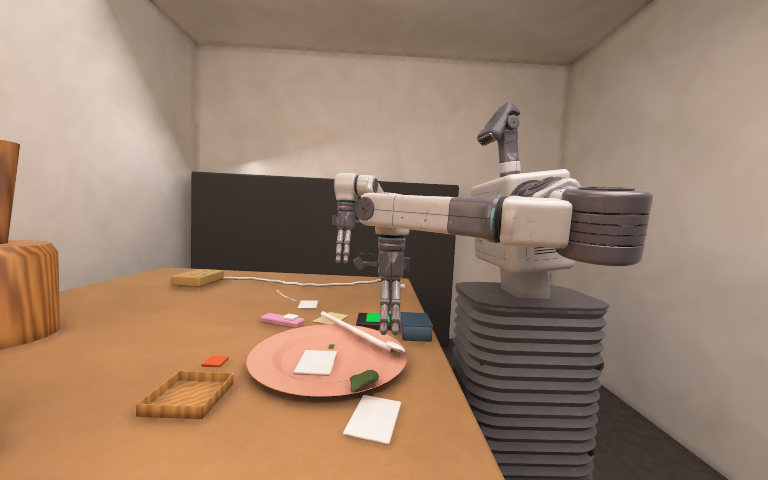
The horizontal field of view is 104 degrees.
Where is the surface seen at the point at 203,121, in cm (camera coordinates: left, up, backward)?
(164.2, 107.8, -275.0)

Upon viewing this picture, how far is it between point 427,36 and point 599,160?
166.7 cm

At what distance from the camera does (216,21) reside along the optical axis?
2.365 meters

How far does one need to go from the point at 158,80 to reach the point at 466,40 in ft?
7.931

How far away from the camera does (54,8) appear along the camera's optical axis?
1556 mm

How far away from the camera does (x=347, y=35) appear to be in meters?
2.463

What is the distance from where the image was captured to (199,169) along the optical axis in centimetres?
278.0

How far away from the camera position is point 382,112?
276.8 centimetres

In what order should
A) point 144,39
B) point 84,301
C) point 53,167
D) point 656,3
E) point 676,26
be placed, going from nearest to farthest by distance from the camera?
point 84,301
point 53,167
point 676,26
point 656,3
point 144,39

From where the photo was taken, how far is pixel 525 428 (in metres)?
0.890

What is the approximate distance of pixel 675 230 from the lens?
5.619ft

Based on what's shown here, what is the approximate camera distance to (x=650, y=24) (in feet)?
6.369

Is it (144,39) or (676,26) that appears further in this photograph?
(144,39)

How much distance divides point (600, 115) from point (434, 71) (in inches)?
55.34

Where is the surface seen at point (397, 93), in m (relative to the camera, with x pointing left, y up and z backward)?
(-0.123, 1.337, -2.758)

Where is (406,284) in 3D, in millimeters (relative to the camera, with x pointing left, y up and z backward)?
(-142, -282, -1914)

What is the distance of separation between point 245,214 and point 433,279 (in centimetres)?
172.4

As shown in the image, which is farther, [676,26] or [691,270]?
[676,26]

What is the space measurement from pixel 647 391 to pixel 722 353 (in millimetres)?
538

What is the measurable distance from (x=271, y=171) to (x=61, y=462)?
2569mm

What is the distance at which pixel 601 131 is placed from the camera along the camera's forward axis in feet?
7.650

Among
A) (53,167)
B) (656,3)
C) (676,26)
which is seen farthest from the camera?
(656,3)

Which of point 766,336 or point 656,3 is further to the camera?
point 656,3
